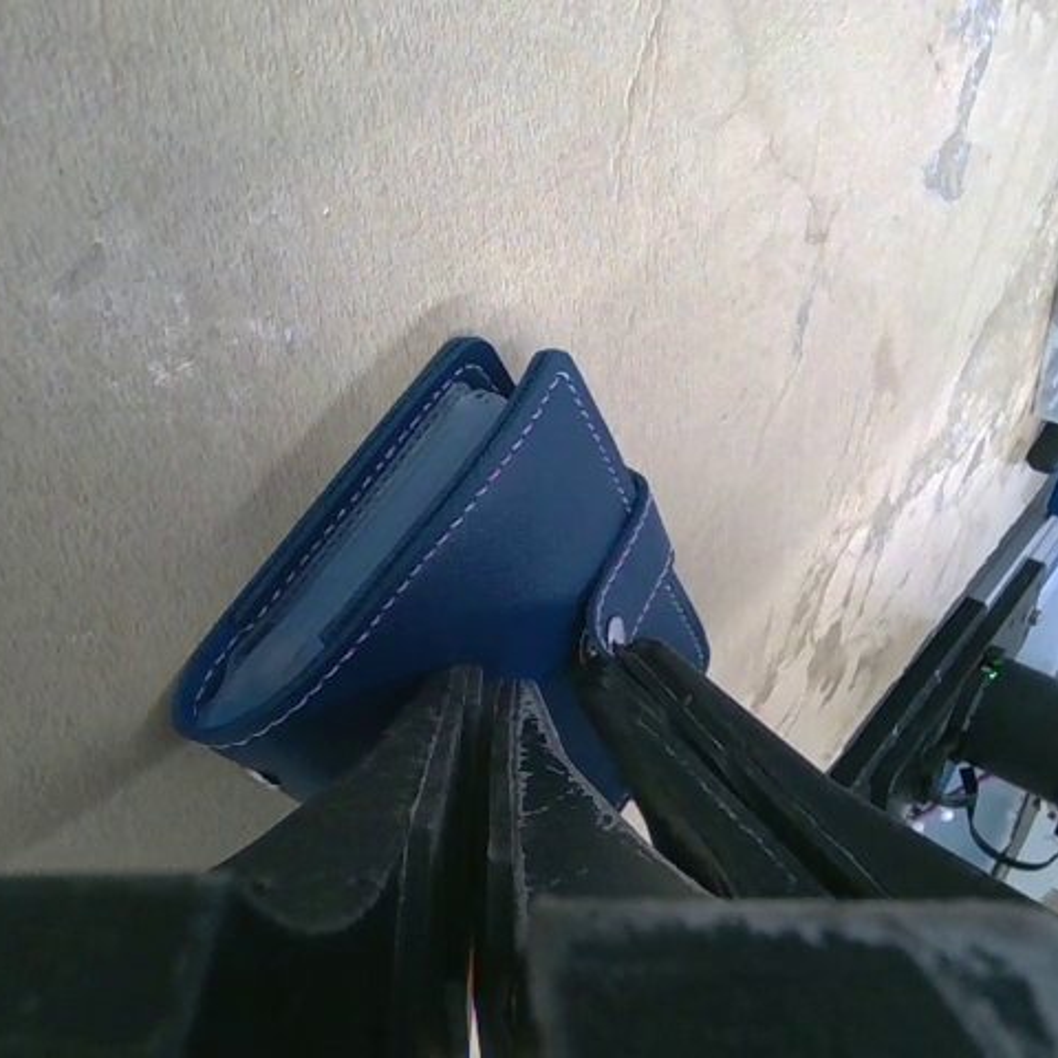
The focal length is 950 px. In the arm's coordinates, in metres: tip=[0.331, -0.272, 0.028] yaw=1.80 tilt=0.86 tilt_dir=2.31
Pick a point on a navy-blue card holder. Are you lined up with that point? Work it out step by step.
Navy-blue card holder: pixel (468, 552)
Going straight down, the gripper lands at: (391, 637)
Error right in the picture ≈ -0.001 m
Error up in the picture ≈ 0.024 m
Picture right, in the arm's axes = (cos(yaw), sin(yaw)) = (cos(1.80), sin(1.80)) = (-0.227, 0.974)
Picture up, in the arm's axes = (-sin(yaw), cos(yaw)) = (-0.974, -0.227)
Move = error right · picture right + error up · picture up = -0.001 · (-0.227, 0.974) + 0.024 · (-0.974, -0.227) = (-0.023, -0.006) m
New position = tip + move = (0.331, -0.272) + (-0.023, -0.006) = (0.308, -0.278) m
Distance to move = √((-0.023)² + (-0.006)²) = 0.024 m
Lined up (within 0.02 m)? 0.024 ≥ 0.02, so no
